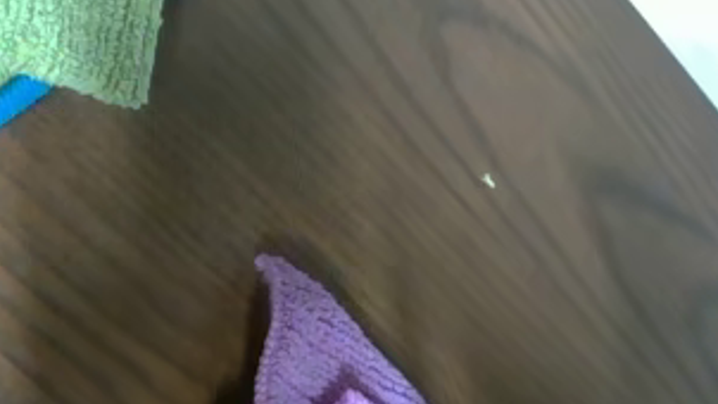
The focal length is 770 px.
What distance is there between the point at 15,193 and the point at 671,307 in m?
0.31

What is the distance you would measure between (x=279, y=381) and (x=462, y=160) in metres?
0.14

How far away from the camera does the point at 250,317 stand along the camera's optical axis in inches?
10.07

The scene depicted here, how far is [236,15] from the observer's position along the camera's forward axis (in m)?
0.27

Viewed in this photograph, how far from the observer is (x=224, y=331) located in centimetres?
24.9

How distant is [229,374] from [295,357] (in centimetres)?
3.1

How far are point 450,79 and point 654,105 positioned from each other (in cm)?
13.4

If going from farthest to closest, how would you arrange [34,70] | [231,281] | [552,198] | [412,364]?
[552,198], [412,364], [231,281], [34,70]

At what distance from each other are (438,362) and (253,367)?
8.2 centimetres

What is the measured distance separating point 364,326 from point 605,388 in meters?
0.13

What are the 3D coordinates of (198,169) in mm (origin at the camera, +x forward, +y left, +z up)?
(253, 54, 11)

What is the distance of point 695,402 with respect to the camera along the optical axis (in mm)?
397

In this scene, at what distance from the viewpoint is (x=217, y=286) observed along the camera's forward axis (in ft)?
0.82

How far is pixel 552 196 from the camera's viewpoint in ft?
1.17

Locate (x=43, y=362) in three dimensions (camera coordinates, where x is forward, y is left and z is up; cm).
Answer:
(21.2, 9.2, -4.7)

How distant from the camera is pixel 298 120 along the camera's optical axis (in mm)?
280

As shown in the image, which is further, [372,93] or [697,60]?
[697,60]

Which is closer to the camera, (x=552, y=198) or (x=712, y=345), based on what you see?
(x=552, y=198)

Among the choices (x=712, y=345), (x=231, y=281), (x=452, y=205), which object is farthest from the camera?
(x=712, y=345)

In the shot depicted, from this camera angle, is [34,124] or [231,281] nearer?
[34,124]

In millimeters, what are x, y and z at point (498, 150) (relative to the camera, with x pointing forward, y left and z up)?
(339, -56, 21)

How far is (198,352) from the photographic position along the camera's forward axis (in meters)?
0.24

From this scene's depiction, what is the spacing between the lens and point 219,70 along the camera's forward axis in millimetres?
263
